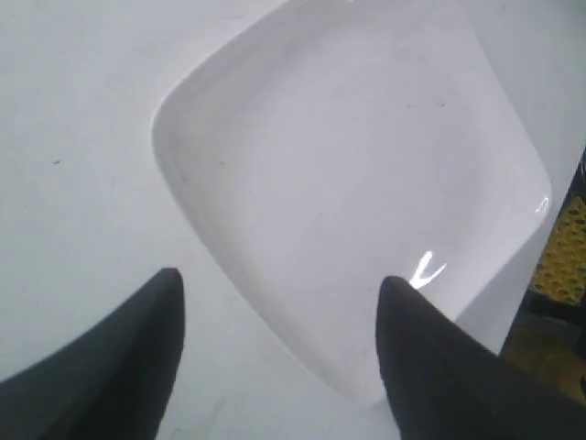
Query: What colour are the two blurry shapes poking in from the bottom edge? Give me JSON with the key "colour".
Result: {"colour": "black"}
Query: The spot at <380, 201> is how far from the camera?
Result: About 0.302 m.
Query: Which one is less deep in the scene, the spot at <502, 339> or the plate at pixel <366, 164>?
Result: The plate at pixel <366, 164>.
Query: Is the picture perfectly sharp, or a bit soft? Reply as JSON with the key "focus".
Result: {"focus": "a bit soft"}
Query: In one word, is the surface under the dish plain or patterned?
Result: Plain
Query: Which of the spot at <107, 101> and the spot at <326, 364> is the camera farther from?
Result: The spot at <326, 364>.
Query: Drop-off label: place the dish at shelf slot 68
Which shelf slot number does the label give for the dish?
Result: The label gives shelf slot 68.
